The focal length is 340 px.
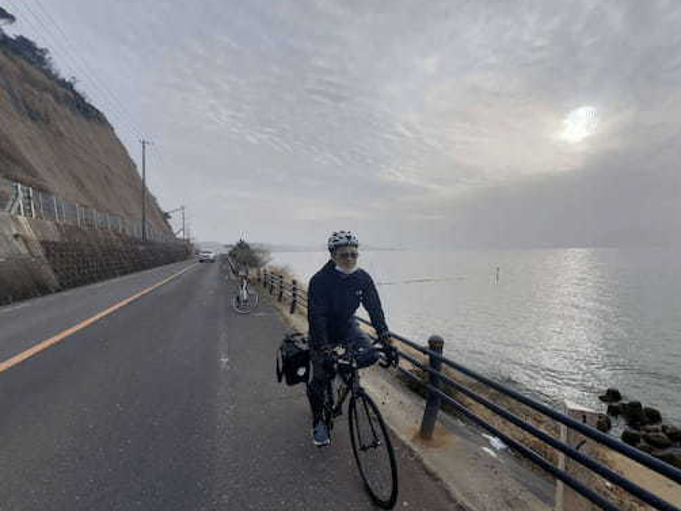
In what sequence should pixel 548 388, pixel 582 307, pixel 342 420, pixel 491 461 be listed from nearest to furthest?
pixel 491 461 < pixel 342 420 < pixel 548 388 < pixel 582 307

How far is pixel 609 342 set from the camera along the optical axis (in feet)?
87.3

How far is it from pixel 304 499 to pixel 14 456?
2.87 m

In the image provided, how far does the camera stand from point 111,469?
3.09 metres

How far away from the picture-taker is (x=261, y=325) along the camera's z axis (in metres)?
9.56

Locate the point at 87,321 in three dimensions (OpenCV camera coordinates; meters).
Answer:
(-6.34, 1.70, 8.64)

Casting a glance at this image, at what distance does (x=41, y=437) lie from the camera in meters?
3.60

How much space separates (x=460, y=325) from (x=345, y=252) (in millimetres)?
31708

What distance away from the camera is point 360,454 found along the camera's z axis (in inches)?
122

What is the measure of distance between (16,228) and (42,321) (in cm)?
913

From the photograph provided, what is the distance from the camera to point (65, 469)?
10.1 ft

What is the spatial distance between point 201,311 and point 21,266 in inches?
318

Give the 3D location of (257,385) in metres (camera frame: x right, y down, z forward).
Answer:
(-1.30, 2.05, 5.23)

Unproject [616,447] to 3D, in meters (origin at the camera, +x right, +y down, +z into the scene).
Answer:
(1.70, 1.19, 1.95)

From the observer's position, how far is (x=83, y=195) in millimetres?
40241

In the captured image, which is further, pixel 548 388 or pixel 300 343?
pixel 548 388

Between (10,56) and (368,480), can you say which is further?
(10,56)

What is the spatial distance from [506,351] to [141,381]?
81.1 feet

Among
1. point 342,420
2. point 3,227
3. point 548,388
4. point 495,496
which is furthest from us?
point 548,388

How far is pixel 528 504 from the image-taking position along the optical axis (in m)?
2.73

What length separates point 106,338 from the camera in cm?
726

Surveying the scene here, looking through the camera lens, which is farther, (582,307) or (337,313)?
(582,307)

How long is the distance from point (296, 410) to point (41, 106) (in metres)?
55.3
